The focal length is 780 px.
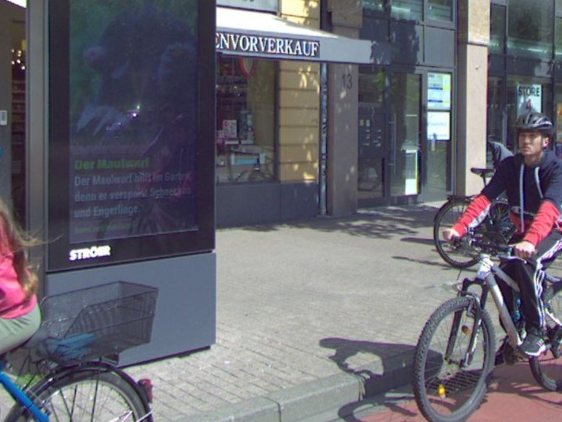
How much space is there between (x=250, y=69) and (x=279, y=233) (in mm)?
2691

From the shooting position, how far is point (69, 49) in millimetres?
4288

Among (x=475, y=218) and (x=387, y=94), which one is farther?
(x=387, y=94)

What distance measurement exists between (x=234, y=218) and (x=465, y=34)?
6.43 m

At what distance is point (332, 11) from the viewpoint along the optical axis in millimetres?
12081

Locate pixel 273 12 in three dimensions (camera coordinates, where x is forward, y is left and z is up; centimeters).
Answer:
(1173, 11, 291)

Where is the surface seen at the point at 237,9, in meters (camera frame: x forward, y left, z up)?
(10.74, 0.61, 2.69)

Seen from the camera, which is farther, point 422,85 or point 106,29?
point 422,85

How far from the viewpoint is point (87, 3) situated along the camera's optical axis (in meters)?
4.44

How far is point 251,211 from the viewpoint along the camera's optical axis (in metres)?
11.4

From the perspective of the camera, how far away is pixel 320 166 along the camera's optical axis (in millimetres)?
12495

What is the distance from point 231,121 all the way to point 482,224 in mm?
7487

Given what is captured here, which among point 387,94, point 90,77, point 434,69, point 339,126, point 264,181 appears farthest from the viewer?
point 434,69

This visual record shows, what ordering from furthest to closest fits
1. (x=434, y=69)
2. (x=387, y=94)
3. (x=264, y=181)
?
(x=434, y=69)
(x=387, y=94)
(x=264, y=181)

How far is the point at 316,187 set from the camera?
12284mm

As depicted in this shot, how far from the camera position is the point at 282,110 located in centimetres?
1176

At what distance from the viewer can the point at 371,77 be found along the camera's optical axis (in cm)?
1575

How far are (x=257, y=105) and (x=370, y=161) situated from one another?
170 inches

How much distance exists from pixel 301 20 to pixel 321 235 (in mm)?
3431

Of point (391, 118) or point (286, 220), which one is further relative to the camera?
point (391, 118)

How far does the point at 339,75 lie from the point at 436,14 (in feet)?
10.4

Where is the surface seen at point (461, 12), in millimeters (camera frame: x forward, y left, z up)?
(14804, -3419, 3625)

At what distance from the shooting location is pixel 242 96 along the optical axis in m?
12.6
